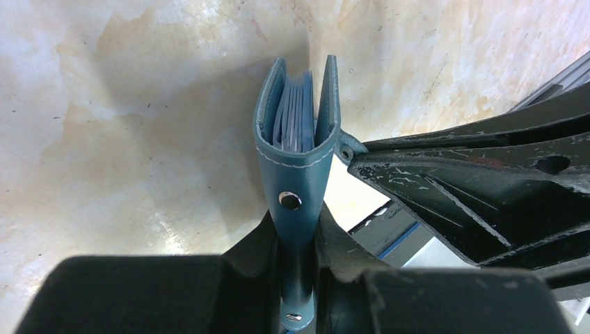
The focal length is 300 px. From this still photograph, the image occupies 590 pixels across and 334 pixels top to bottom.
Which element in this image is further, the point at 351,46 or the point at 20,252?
the point at 351,46

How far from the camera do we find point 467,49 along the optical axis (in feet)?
0.784

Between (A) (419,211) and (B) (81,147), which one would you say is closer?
(B) (81,147)

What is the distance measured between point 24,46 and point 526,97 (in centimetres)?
48.7

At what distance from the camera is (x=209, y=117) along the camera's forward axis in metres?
0.128

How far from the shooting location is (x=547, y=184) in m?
0.117

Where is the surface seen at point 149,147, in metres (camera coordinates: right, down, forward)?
(-0.059, -0.008, 0.118)

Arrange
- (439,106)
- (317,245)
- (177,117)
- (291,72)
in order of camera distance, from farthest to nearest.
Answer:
(439,106), (291,72), (177,117), (317,245)

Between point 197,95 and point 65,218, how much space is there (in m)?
0.067

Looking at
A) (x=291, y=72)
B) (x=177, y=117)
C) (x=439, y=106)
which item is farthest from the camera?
(x=439, y=106)

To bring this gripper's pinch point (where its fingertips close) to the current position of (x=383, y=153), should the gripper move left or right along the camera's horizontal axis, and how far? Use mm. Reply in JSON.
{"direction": "right", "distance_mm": 39}

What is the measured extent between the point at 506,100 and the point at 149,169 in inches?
15.04

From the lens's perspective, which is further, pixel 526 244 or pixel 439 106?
pixel 439 106

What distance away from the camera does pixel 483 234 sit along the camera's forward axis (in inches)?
5.71

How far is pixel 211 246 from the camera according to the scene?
0.162 metres

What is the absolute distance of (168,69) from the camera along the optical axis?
110 mm

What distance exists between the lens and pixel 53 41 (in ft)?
0.286

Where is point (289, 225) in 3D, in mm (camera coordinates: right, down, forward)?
(-3, 19, 96)

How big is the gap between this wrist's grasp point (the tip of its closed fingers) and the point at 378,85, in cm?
9.6

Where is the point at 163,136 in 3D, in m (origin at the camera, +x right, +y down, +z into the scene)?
(-0.054, -0.012, 0.120)

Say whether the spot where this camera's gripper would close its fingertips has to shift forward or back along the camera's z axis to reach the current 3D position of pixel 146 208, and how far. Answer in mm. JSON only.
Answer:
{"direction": "back", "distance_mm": 20}

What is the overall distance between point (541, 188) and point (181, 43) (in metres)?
0.150

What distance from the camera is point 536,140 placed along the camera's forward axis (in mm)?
116

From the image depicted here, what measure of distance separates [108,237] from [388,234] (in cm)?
24.6

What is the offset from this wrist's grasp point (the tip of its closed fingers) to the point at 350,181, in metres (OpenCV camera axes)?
(0.036, -0.009, 0.069)

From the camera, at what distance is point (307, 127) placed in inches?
3.93

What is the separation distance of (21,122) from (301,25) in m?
0.109
